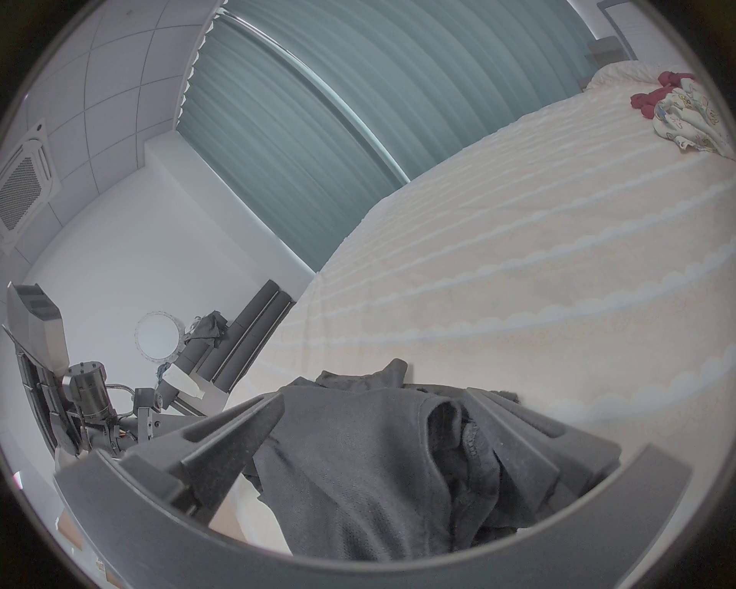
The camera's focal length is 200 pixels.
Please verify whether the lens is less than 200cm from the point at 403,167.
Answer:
yep
